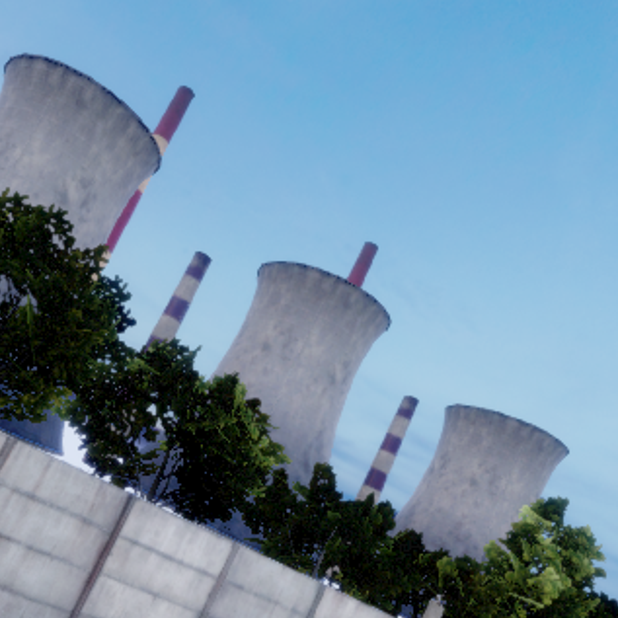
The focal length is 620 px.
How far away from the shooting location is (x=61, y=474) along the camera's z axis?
12180mm

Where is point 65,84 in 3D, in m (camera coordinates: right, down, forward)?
(-31.19, -28.18, 77.69)

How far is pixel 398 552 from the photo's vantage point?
22588mm

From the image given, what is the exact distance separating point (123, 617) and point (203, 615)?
6.62 feet

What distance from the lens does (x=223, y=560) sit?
14.4 meters

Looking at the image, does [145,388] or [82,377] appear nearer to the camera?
[82,377]

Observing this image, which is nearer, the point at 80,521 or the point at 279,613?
the point at 80,521

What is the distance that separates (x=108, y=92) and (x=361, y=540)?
72.8m

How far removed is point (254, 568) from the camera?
48.9 ft

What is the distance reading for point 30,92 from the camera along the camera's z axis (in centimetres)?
7759

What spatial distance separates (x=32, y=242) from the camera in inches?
600

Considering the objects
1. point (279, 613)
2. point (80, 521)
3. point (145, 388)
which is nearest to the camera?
point (80, 521)

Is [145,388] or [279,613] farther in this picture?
[145,388]

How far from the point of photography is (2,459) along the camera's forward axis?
11431 millimetres

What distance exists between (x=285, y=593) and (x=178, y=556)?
11.0 ft

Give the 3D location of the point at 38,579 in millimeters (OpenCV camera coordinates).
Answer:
(-5688, 5695, 11766)

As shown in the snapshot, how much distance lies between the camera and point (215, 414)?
61.3 feet

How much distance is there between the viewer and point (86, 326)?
1403 cm

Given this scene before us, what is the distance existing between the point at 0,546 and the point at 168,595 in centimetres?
412

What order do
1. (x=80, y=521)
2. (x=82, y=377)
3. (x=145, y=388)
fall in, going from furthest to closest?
(x=145, y=388) > (x=82, y=377) > (x=80, y=521)

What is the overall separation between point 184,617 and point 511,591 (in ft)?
51.8

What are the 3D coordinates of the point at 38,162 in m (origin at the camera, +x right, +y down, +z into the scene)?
(-34.20, -18.31, 75.35)

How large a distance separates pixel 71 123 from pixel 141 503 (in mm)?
75202
